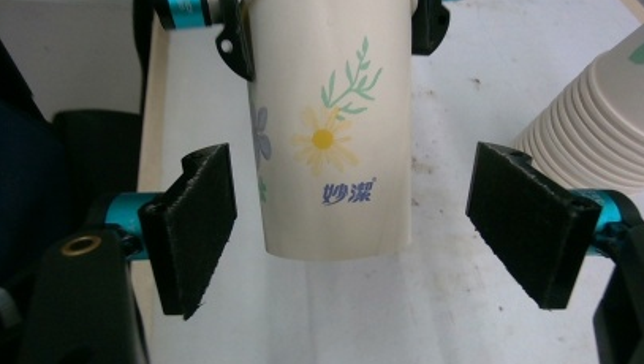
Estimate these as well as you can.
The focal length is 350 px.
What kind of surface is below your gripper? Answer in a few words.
A white, slightly dirty tabletop
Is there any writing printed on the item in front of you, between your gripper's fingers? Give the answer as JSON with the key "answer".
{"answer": "yes"}
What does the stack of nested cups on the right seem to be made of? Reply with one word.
Paper
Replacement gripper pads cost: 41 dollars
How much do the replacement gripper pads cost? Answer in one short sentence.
The replacement gripper pads cost 41 dollars.
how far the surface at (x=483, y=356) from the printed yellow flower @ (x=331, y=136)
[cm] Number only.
17.3
